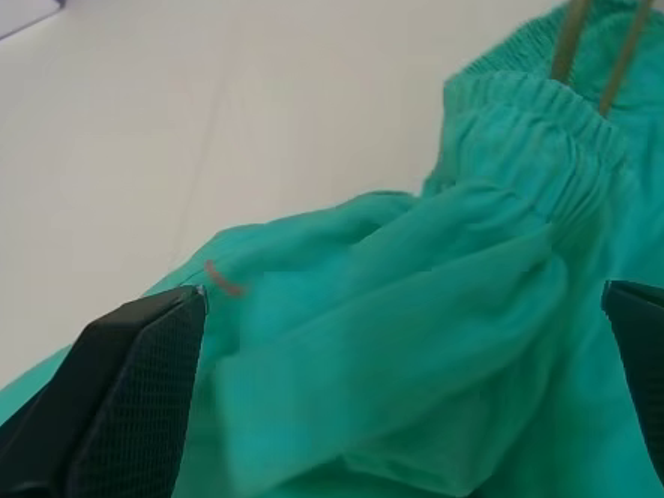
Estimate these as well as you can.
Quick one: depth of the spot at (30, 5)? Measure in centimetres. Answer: 51.8
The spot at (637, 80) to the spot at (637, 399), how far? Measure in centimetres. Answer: 18.8
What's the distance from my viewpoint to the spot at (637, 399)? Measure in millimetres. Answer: 92
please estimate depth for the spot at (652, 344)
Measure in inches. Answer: 3.4
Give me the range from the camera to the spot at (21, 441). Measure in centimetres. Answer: 6.2
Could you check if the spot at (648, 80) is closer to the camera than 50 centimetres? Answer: yes
